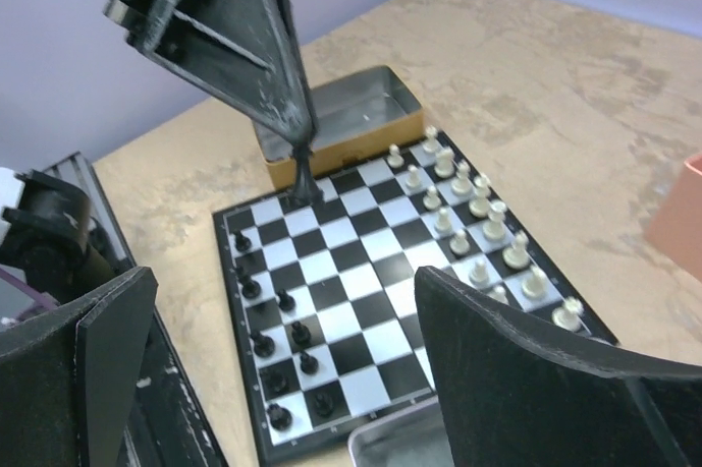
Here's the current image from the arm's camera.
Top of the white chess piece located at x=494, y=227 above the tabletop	5.2 cm
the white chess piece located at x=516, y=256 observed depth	37.7 cm
